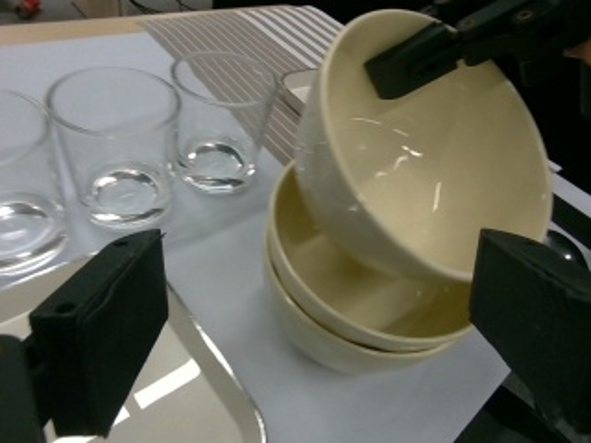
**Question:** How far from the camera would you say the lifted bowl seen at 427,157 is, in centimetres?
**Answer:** 21.7 centimetres.

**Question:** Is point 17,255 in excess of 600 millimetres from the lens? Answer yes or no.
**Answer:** No.

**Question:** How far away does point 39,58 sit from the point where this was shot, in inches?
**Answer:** 15.2 inches.

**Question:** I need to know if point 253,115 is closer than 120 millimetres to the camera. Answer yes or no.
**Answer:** No.

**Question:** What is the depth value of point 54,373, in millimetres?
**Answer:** 61 millimetres.

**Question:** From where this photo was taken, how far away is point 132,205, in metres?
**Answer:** 0.254 metres.

